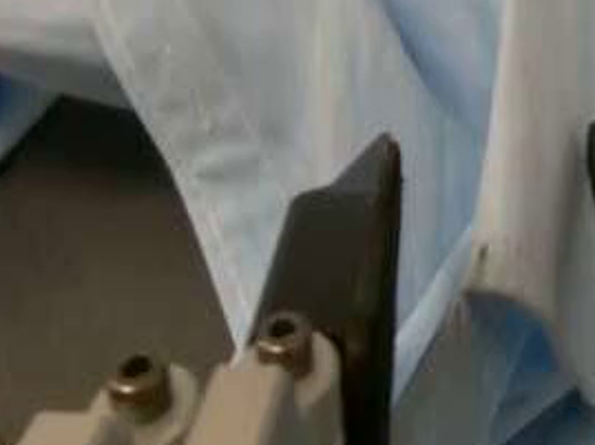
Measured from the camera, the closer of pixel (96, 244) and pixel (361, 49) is pixel (361, 49).
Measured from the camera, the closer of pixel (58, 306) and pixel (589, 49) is pixel (589, 49).
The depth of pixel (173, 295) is 281 millimeters.
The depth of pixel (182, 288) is 280 millimeters.
